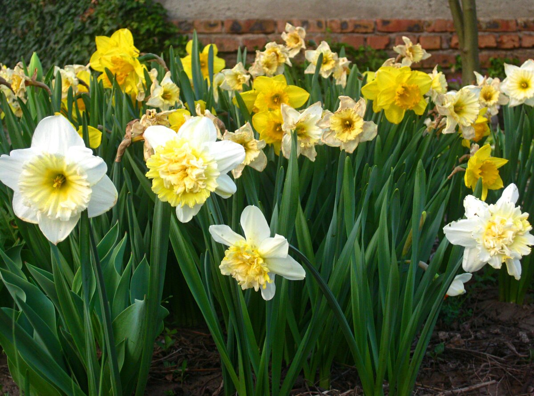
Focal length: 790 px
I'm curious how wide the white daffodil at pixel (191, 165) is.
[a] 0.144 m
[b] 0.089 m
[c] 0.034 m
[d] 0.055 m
b
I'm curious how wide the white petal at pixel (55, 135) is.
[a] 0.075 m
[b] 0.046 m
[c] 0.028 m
b
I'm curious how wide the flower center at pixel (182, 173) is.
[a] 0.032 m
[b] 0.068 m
b
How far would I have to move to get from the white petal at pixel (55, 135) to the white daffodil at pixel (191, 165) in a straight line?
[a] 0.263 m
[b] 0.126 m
b
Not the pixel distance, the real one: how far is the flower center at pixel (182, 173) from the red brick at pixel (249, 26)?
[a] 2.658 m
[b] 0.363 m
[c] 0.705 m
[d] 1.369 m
a
